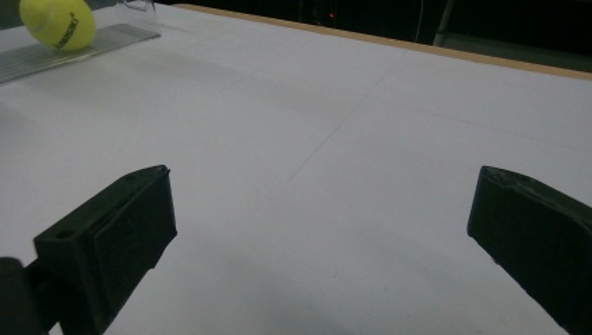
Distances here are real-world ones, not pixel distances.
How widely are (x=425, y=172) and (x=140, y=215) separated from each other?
17.7cm

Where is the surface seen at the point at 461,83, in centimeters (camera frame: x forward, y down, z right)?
(30.4, -8.5, 16.7)

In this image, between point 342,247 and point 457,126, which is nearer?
point 342,247

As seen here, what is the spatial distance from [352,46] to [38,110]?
33.2 centimetres

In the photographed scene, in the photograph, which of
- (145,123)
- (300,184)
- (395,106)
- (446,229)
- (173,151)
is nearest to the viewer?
(446,229)

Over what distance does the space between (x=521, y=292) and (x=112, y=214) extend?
166 mm

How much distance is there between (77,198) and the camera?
0.176 meters

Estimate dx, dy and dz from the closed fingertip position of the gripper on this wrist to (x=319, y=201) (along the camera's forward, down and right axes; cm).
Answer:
(6.5, 1.4, 0.5)

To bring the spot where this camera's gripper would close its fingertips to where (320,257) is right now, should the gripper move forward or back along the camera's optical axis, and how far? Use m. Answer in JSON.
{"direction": "forward", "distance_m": 0.037}

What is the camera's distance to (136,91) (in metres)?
0.281

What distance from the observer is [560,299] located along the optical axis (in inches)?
2.66

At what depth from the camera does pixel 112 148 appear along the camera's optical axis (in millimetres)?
214

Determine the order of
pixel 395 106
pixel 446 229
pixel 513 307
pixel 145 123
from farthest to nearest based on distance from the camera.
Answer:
1. pixel 395 106
2. pixel 145 123
3. pixel 446 229
4. pixel 513 307

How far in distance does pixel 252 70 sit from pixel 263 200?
19.1cm

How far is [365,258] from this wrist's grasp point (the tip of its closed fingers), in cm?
5.9

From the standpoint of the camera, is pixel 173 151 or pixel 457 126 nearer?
pixel 173 151

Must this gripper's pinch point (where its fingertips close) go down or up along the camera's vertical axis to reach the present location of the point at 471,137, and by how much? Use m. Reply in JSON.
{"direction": "up", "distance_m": 0.029}

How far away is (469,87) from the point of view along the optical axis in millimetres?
297

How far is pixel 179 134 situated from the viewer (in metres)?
0.228

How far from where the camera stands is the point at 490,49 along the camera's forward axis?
4.212 ft

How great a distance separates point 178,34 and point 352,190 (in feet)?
1.186

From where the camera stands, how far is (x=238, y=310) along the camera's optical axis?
12.9 centimetres

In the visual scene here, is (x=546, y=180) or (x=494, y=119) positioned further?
(x=494, y=119)

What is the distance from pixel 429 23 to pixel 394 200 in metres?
1.481

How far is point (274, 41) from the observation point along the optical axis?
39.8 centimetres

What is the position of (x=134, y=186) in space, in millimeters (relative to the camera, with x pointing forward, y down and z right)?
(74, 5, -39)

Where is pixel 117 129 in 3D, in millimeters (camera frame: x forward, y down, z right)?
(233, -29, -137)
